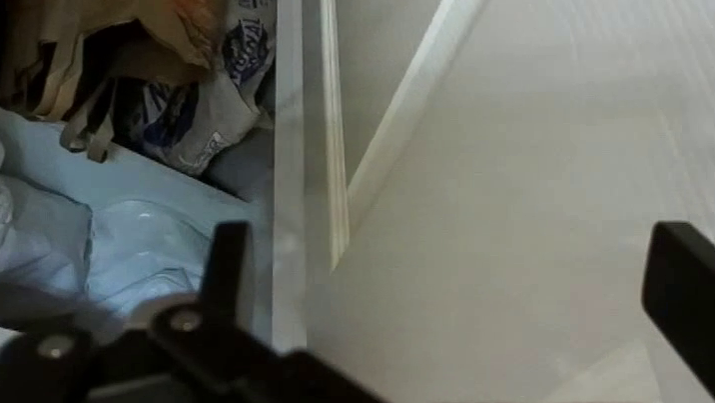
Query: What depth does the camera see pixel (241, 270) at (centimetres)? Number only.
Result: 13.2
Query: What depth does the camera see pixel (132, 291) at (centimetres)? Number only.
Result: 105.2
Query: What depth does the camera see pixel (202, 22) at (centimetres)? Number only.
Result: 88.6
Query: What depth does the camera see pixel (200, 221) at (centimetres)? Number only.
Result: 112.9
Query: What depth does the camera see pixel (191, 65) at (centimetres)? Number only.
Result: 88.0
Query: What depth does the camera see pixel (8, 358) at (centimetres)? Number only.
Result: 10.2
